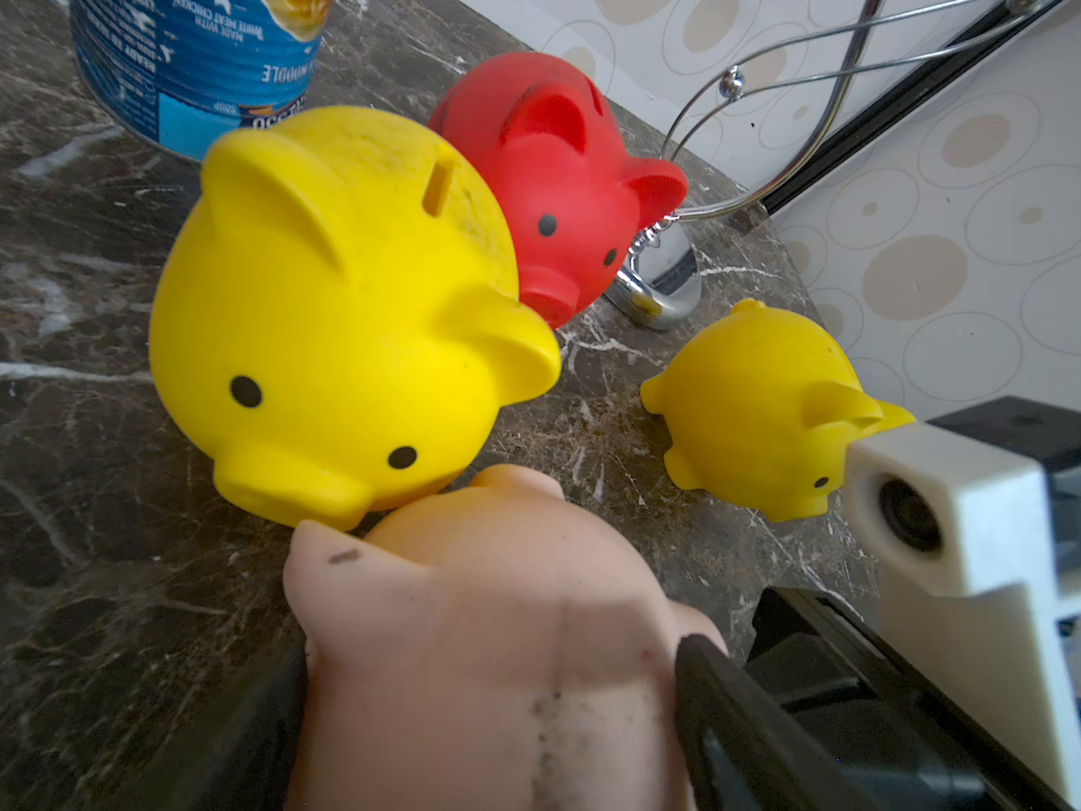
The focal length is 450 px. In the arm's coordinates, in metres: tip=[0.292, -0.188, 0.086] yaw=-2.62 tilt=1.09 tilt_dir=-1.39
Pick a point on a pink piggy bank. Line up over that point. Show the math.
Pink piggy bank: pixel (490, 595)
Spot straight below the gripper: (486, 661)
Offset right in the image ≈ -0.006 m
Offset up in the image ≈ 0.010 m
Image right, in the arm's axes = (cos(yaw), sin(yaw)) = (cos(-2.62), sin(-2.62)) = (-0.867, -0.498)
Image up, in the arm's axes = (-sin(yaw), cos(yaw)) = (0.498, -0.867)
Move = offset right × image right + offset up × image up = -0.006 × (-0.867, -0.498) + 0.010 × (0.498, -0.867) = (0.010, -0.006) m
Goal = tip + move = (0.292, -0.188) + (0.010, -0.006) = (0.302, -0.194) m
Distance to move = √(0.010² + (-0.006)²) = 0.012 m
Lined up before moving (within 0.02 m)? 0.012 < 0.02, so yes
